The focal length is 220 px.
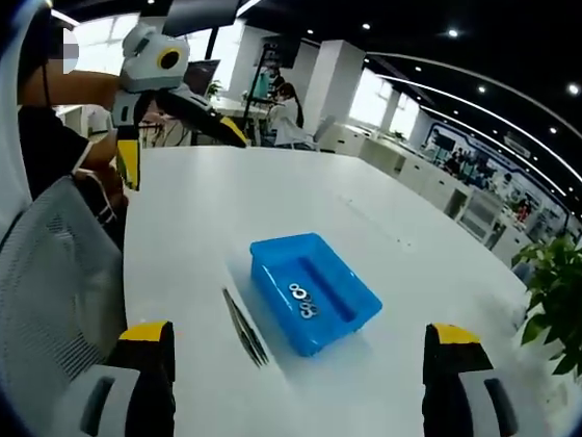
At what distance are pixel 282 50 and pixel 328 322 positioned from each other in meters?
2.144

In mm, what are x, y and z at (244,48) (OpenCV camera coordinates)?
(-919, -3220, 3185)

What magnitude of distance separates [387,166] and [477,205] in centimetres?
175.7

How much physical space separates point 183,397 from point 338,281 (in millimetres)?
268

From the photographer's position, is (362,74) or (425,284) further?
(362,74)

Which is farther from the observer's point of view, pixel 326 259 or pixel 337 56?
pixel 337 56

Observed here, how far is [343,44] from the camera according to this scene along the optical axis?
10.726 ft

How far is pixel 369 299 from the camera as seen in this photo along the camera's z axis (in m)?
0.274

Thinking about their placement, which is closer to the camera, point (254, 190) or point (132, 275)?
point (132, 275)

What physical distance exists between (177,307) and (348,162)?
106.7 centimetres

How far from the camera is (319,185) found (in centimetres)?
70.9

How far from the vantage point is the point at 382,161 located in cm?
325.6

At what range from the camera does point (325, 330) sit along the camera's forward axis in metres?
0.266

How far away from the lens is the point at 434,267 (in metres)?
0.466

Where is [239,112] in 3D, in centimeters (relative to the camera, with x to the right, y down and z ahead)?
(-57.0, -115.3, 216.7)

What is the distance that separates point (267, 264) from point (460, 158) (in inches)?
236.24

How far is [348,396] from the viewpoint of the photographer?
187 millimetres

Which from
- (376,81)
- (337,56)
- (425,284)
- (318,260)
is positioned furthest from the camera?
(376,81)

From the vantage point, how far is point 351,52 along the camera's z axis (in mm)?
3463

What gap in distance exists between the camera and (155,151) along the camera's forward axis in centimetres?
66.0

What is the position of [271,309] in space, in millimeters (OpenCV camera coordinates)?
(-27, 122, 278)

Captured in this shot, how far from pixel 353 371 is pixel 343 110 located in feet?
16.074

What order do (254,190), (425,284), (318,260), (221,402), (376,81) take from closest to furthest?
(221,402)
(318,260)
(425,284)
(254,190)
(376,81)
